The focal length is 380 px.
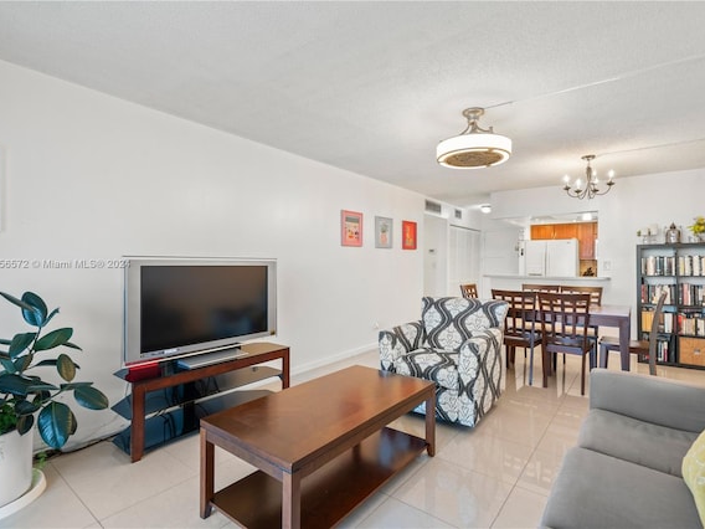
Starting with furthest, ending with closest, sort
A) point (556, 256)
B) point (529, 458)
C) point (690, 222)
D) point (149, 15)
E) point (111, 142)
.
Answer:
point (556, 256) → point (690, 222) → point (111, 142) → point (529, 458) → point (149, 15)

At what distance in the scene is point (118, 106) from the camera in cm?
273

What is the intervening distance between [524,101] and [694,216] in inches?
137

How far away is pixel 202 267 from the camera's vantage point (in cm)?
275

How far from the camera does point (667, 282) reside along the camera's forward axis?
4.51 meters

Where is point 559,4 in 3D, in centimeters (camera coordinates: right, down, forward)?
(91, -114, 163)

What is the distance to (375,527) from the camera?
67.3 inches

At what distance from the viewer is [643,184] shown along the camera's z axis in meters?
4.71

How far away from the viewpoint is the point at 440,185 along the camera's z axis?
5.39 metres

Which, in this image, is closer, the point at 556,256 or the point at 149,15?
the point at 149,15

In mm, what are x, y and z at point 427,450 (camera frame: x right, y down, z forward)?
(460, 1131, 2290)

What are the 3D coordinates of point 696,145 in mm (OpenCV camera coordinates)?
(3339, -1148, 3529)

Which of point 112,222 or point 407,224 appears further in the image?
point 407,224

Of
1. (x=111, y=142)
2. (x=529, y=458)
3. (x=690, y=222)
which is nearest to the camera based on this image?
(x=529, y=458)

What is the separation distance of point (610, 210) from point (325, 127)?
408cm

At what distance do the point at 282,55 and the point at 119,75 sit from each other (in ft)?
3.53

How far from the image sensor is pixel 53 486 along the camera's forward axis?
2.08 m

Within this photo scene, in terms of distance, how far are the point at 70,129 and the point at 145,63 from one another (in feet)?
2.46

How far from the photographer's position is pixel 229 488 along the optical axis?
190cm

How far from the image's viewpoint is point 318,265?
4.27m

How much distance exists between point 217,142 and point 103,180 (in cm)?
97

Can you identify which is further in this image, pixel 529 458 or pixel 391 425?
pixel 391 425

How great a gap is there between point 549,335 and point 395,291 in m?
2.33
